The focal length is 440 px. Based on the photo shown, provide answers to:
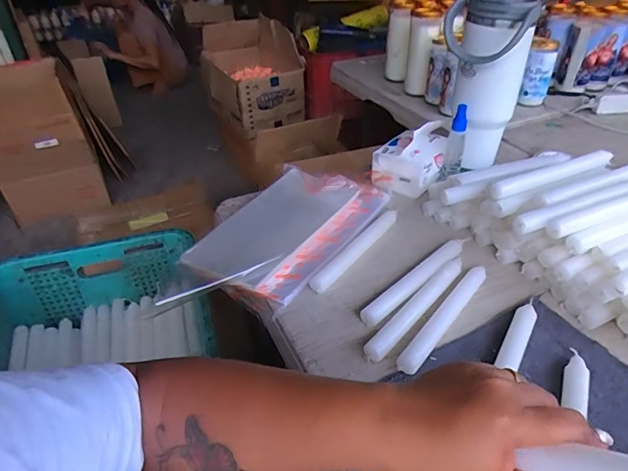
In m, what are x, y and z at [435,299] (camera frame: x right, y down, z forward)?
(0.142, 0.075, 0.507)

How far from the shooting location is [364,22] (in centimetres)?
224.4

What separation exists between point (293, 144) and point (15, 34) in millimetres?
1361

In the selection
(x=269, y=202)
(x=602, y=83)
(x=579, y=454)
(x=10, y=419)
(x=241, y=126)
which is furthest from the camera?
(x=241, y=126)

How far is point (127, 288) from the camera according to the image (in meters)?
0.932

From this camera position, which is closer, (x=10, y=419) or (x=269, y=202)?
(x=10, y=419)

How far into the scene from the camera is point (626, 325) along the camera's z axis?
0.442m

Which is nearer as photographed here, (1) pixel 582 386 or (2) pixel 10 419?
(2) pixel 10 419

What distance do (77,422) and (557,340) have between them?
17.85 inches

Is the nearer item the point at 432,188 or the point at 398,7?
the point at 432,188

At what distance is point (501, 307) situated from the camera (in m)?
0.512

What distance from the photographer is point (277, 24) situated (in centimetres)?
200.6

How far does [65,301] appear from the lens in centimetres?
91.7

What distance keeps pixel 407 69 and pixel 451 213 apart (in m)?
0.614

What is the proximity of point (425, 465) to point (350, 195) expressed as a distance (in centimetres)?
46.7

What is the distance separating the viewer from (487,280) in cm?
54.7

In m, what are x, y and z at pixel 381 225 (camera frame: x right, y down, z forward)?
(0.100, -0.014, 0.638)

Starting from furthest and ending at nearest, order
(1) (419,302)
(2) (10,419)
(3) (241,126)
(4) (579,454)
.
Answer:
(3) (241,126) > (1) (419,302) > (2) (10,419) > (4) (579,454)

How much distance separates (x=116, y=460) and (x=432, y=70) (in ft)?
3.251

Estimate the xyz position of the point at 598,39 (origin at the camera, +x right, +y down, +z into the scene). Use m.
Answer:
(0.675, -0.464, 1.023)

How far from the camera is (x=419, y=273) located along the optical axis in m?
0.543

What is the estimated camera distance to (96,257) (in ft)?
2.934

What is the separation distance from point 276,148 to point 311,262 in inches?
40.66
